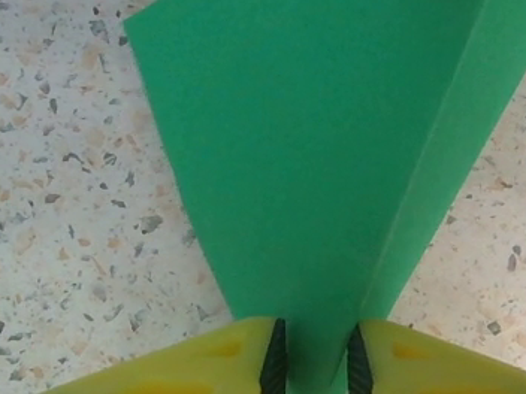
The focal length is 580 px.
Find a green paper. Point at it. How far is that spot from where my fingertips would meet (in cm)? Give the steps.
Where the fingertips would meet: at (317, 346), depth ≈ 9.3 cm
Green paper: at (330, 70), depth ≈ 10.2 cm
Ahead = object depth − fingertip depth = 10.2 − 9.3 = 0.9 cm
Right of the fingertips ≈ 0.3 cm
Down from the fingertips ≈ -4.5 cm
Distance = √(ahead² + right² + down²) = √(0.9² + 0.3² + (-4.5)²) = 4.6 cm
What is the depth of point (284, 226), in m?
0.104
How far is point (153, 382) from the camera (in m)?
0.070
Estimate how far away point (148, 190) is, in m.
0.115
